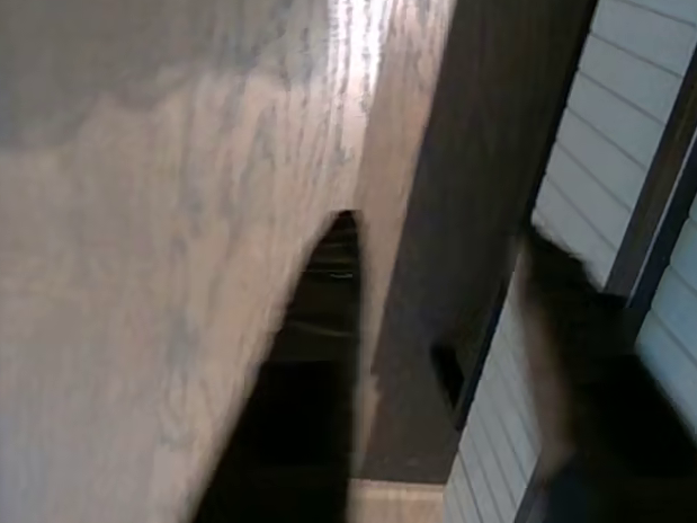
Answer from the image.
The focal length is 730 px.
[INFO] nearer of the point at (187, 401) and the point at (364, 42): point at (364, 42)
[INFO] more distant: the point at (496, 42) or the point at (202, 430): point at (202, 430)
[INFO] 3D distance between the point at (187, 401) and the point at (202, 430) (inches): 1.3
